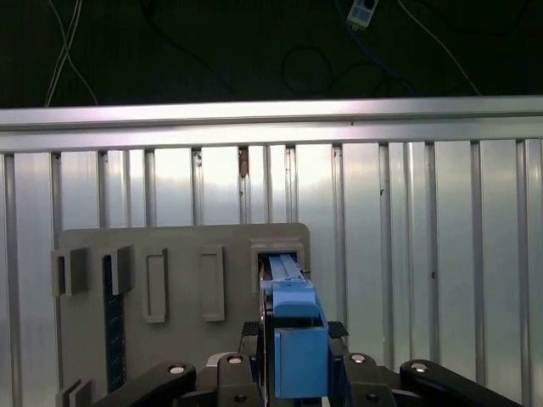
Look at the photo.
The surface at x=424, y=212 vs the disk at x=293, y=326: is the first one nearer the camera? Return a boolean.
false
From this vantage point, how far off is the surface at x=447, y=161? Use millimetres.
287 mm
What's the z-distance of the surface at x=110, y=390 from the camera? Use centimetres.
25 cm
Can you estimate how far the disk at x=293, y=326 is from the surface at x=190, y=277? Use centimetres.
16 cm
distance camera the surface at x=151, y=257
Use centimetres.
27 cm
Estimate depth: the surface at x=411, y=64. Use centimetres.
113 cm
